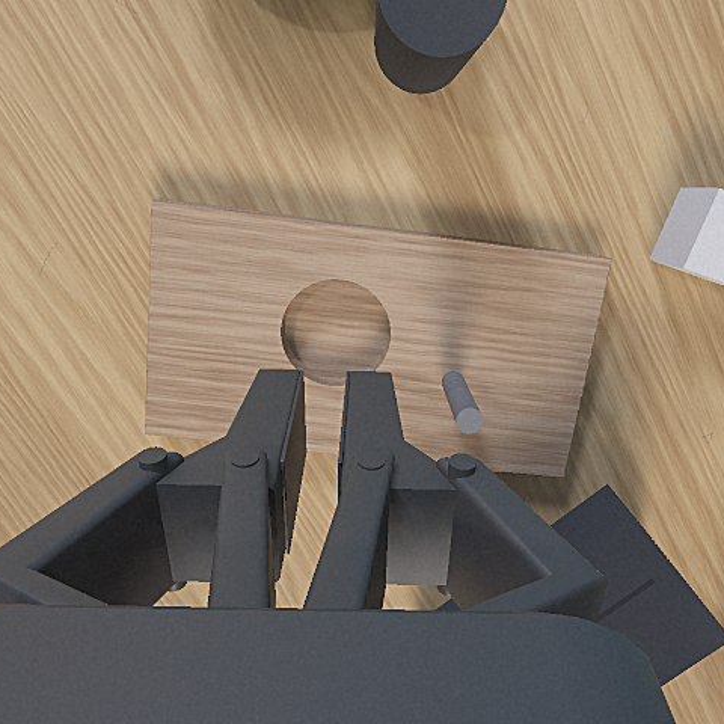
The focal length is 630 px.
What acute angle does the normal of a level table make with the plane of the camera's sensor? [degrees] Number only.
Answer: 74
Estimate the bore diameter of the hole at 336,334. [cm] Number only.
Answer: 3.9
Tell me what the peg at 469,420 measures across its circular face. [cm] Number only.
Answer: 0.8
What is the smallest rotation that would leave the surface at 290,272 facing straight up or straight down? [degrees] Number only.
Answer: 0
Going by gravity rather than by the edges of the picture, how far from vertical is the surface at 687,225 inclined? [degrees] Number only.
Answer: 0
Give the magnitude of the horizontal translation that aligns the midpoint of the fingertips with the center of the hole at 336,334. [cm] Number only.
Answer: 0.3
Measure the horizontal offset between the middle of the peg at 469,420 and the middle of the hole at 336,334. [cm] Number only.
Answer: 4.6
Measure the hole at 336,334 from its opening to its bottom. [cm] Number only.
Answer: 1.1
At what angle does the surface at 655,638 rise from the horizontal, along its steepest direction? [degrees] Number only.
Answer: 90
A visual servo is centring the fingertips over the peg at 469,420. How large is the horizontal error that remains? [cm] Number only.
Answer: 4.6
